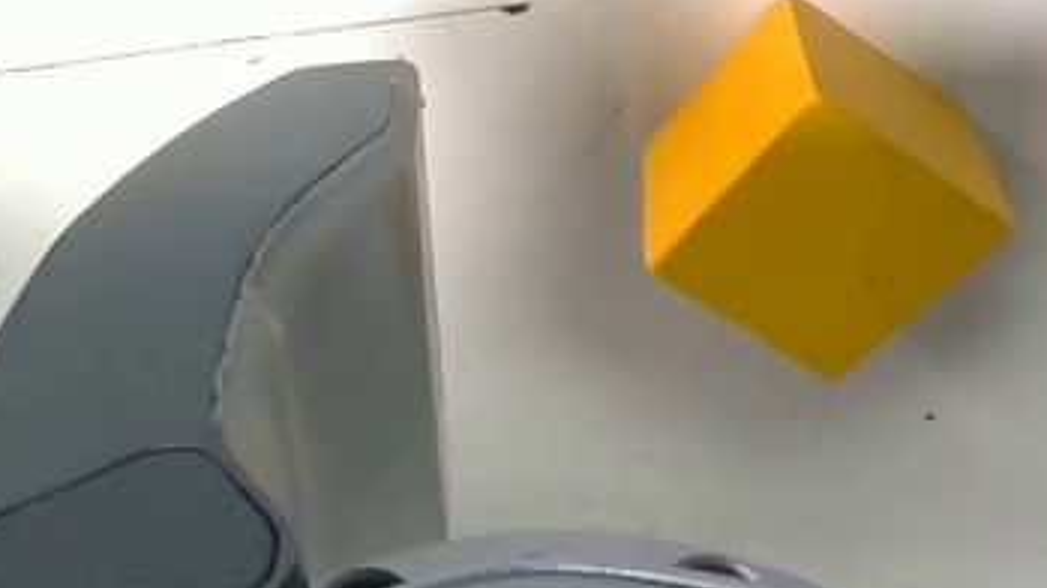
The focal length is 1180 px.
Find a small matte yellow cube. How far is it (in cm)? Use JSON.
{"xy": [823, 193], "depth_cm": 17.6}
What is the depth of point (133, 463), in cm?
7.6
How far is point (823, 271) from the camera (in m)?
0.183
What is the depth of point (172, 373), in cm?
8.3
